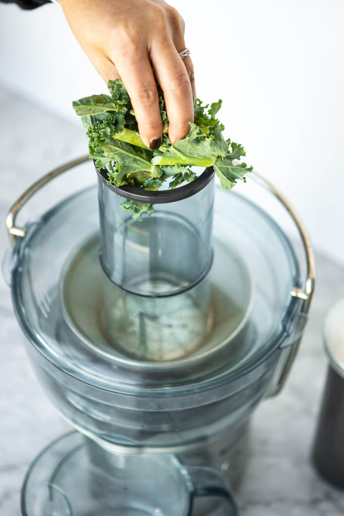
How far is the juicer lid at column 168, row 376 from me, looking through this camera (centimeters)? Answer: 59.4
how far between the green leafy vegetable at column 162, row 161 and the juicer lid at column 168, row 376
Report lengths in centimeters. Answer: 16.2
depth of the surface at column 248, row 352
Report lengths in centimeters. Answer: 61.0
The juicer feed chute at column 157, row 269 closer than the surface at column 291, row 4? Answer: Yes
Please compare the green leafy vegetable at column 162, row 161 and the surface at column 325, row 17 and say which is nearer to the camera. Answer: green leafy vegetable at column 162, row 161
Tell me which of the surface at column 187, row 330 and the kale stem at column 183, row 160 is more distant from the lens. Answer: surface at column 187, row 330
